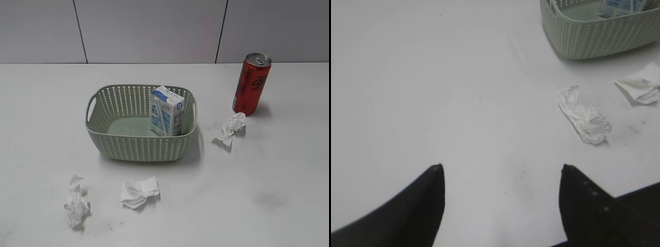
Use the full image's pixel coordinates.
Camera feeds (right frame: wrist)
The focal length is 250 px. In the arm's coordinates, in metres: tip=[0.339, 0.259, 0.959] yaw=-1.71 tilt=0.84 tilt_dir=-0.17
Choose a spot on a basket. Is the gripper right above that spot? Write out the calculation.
Basket: at (588, 36)
Going straight down, the gripper lands at: (492, 222)
Offset right in the picture ≈ 0.127 m
Offset up in the picture ≈ 0.236 m
Picture right, in the arm's axes = (cos(yaw), sin(yaw)) = (cos(-1.71), sin(-1.71)) = (-0.139, -0.990)
Picture up, in the arm's axes = (-sin(yaw), cos(yaw)) = (0.990, -0.139)
Move = offset right * picture right + offset up * picture up = 0.127 * (-0.139, -0.990) + 0.236 * (0.990, -0.139) = (0.216, -0.159) m
Target = tip + move = (0.339, 0.259) + (0.216, -0.159) = (0.555, 0.100) m
Distance to move = sqrt(0.216^2 + (-0.159)^2) = 0.268 m
Lined up (within 0.02 m)? 0.268 >= 0.02, so no
